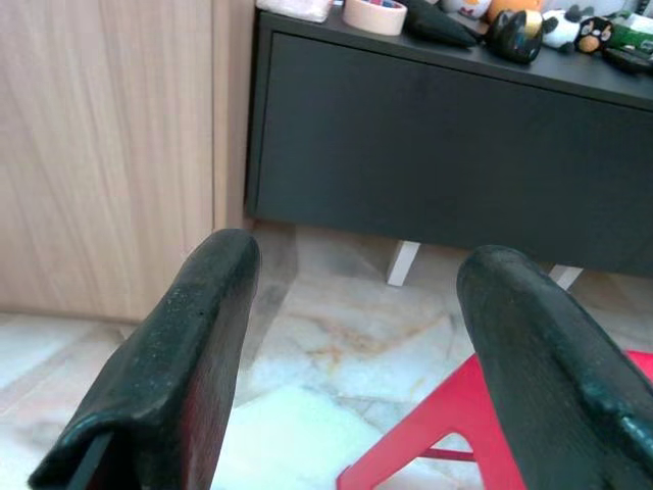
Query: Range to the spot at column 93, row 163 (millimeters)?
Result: Roughly 501 mm
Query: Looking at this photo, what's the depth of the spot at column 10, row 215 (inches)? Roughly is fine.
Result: Roughly 22 in
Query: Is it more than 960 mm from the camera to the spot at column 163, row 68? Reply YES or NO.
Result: NO
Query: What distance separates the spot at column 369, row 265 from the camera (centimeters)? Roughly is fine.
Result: Roughly 106 cm
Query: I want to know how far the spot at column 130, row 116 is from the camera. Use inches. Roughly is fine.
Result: Roughly 18 in
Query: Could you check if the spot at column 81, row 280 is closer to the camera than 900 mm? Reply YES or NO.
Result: YES
